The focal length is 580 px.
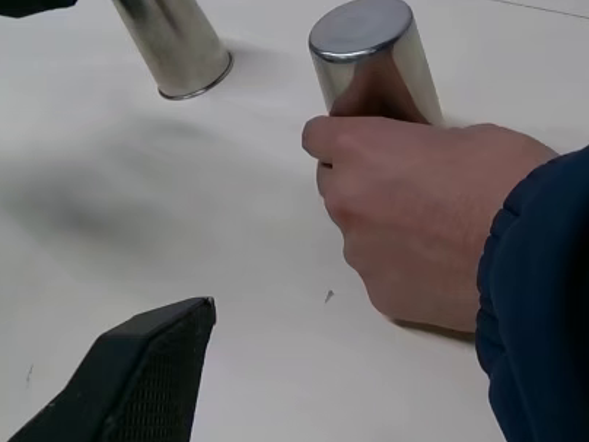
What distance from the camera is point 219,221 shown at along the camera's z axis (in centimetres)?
31.6

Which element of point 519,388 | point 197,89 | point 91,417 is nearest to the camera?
point 91,417

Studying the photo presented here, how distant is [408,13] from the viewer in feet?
0.773

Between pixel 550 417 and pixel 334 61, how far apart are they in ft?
0.555

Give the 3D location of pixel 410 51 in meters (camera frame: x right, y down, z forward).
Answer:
(0.048, -0.069, 0.237)

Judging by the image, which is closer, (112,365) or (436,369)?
(112,365)

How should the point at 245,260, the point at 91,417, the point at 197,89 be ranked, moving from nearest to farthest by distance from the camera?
the point at 91,417
the point at 245,260
the point at 197,89

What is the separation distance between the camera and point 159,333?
0.267 ft

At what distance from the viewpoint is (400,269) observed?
206 millimetres

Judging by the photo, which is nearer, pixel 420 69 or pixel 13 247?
pixel 420 69

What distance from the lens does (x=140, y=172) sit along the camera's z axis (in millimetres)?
375

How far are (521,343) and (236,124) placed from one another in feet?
0.940

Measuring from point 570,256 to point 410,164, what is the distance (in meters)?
0.093

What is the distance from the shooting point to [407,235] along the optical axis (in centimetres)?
19.7

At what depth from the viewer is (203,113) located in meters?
0.398

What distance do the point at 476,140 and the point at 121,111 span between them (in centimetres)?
30.9

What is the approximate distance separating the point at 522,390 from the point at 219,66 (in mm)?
353

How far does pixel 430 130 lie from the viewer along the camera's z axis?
21.0cm

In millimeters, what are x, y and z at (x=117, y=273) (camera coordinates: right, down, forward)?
(-94, 29, 316)

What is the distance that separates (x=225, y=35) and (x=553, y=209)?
0.380 meters

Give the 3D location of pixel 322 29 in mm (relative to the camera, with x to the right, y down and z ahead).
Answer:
(13, -81, 250)

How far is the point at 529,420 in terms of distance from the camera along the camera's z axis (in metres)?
0.114

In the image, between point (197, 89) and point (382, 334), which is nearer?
point (382, 334)
